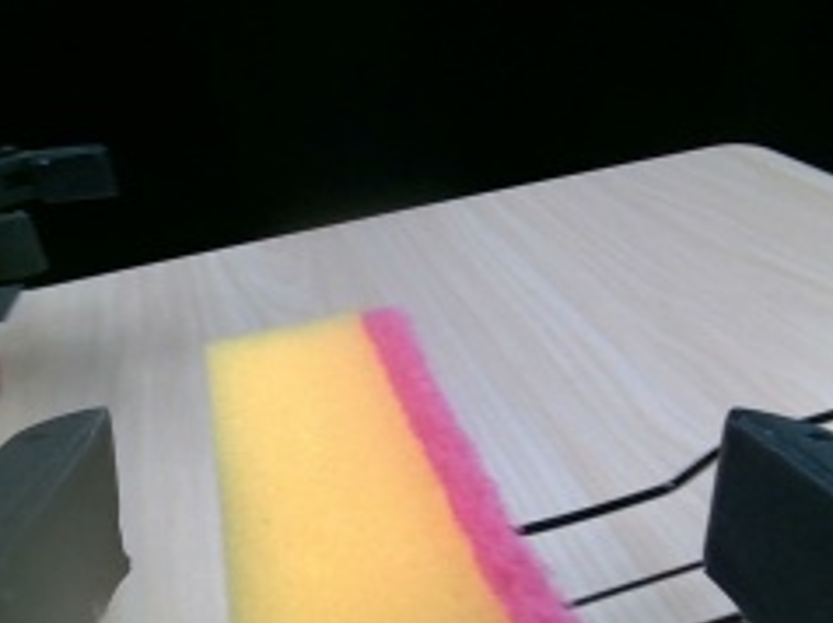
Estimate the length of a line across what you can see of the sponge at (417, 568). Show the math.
Actual span ≈ 3.0 cm
Edge pixels: (230, 584), (534, 559)
Span in the image = √((534 − 230)² + (584 − 559)²) = 305 px
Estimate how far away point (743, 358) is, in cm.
33.0
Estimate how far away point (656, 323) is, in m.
0.361
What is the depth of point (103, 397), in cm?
36.9
